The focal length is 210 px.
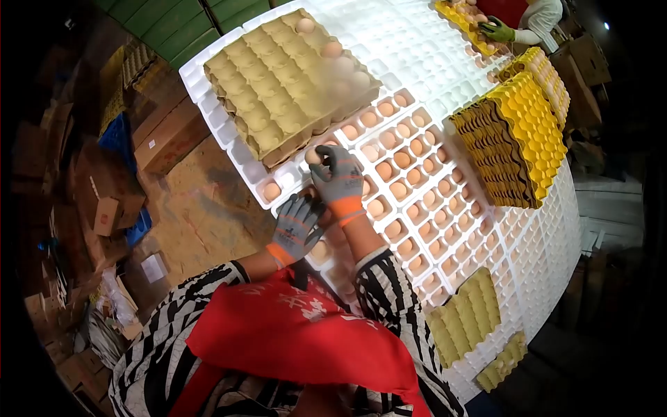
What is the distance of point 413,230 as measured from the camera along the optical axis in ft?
1.616

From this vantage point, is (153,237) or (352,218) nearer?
(352,218)

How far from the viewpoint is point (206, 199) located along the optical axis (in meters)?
1.248

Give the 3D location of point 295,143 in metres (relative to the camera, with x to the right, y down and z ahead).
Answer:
(-0.079, -0.117, 0.408)

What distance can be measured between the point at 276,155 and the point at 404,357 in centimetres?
41.0

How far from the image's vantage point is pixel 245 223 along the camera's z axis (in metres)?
1.292

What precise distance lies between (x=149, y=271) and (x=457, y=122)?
2040 mm

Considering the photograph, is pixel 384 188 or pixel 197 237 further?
pixel 197 237

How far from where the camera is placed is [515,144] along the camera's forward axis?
1.048 ft

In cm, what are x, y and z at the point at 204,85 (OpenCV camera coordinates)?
(-37.2, -33.5, 45.7)

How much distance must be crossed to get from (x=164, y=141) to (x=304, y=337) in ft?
4.353

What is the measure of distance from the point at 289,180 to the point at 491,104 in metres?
0.513

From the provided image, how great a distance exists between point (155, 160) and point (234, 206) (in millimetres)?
642

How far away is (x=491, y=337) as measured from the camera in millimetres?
544

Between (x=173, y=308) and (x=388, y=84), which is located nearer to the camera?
(x=173, y=308)

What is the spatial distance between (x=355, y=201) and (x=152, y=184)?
166.4 centimetres

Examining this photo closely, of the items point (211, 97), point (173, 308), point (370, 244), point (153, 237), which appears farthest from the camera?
point (153, 237)

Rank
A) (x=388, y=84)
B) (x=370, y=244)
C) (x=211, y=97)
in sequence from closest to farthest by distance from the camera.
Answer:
(x=370, y=244) → (x=211, y=97) → (x=388, y=84)

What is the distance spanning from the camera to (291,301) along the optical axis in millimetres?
277

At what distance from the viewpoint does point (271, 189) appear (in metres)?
0.492

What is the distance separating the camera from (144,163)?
913 millimetres

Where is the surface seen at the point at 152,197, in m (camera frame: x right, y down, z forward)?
(-1.380, -0.034, 1.173)

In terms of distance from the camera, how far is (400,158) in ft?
1.721
